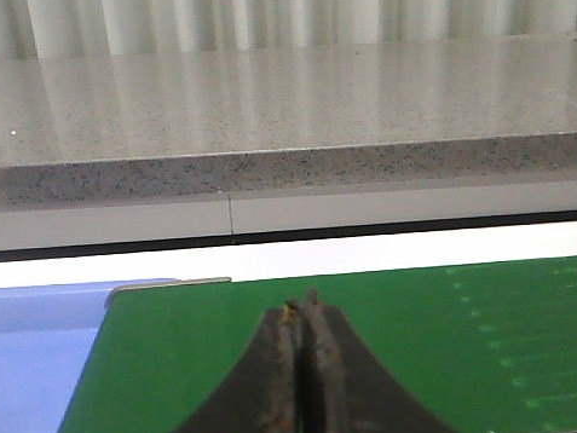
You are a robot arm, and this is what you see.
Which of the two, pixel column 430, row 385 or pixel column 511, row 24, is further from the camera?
pixel column 511, row 24
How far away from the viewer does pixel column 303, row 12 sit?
1.071 meters
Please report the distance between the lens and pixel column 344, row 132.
0.583 meters
